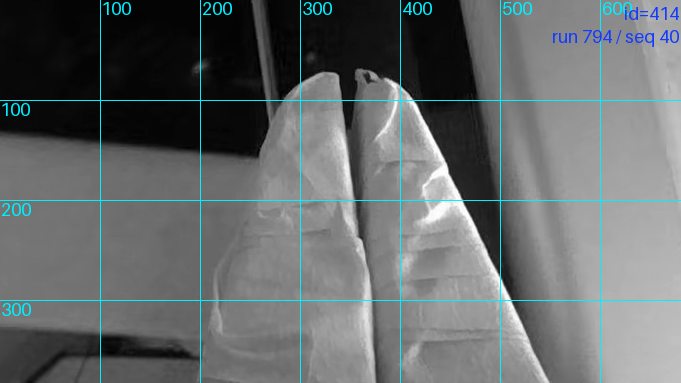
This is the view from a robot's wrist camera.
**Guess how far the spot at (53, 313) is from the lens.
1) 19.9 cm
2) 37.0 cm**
2

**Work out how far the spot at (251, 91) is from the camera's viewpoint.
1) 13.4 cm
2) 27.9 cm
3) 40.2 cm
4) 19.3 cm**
3

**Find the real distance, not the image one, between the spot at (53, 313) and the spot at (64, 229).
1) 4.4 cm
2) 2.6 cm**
1

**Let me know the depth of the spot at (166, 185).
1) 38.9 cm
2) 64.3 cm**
1

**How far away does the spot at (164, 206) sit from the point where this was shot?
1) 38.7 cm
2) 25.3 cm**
1

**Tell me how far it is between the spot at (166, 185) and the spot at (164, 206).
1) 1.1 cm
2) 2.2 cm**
1

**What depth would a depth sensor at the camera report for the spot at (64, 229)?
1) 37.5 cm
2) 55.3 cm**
1

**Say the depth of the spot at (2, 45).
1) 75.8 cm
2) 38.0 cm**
2

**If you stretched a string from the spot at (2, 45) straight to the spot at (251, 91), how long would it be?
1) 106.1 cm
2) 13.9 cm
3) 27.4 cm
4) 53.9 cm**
2

